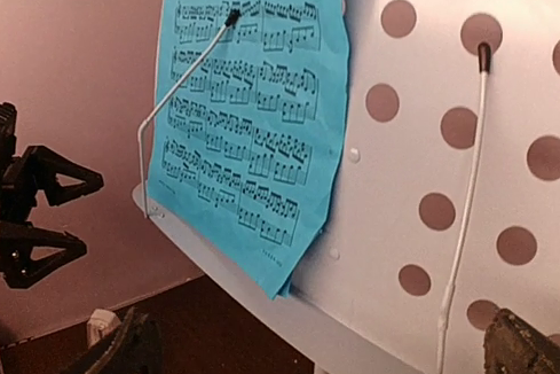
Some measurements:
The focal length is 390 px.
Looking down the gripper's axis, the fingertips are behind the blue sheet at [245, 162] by 169 millimetres.
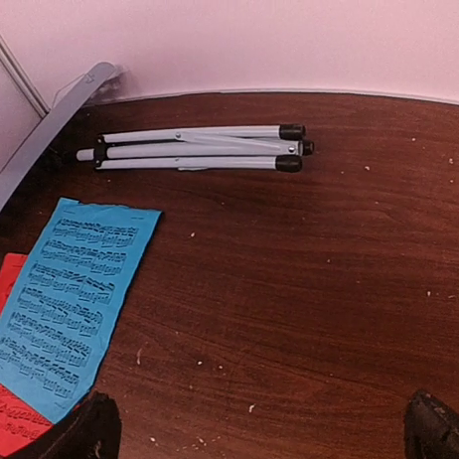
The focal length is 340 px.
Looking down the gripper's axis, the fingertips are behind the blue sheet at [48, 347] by 198 millimetres.
